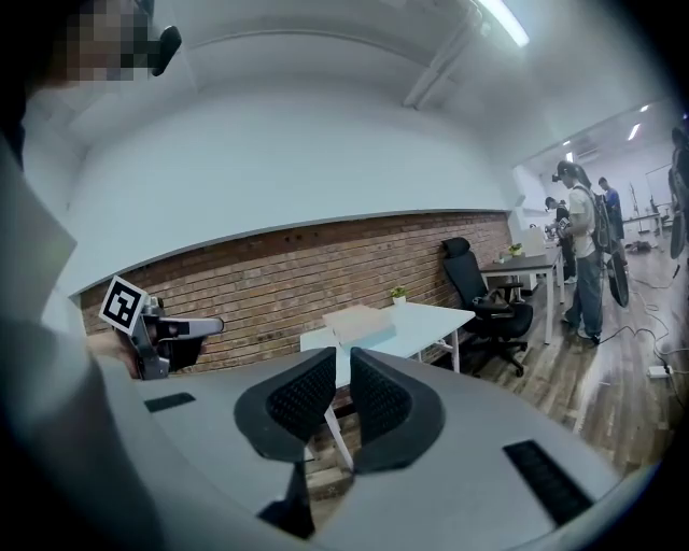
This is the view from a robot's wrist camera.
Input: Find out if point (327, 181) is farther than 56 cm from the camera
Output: yes
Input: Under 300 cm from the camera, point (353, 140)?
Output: yes
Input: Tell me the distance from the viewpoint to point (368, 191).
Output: 106.7 cm
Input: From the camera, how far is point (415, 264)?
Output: 127.5 cm
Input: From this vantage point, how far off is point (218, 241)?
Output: 80.9 cm
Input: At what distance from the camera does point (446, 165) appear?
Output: 137.6 cm
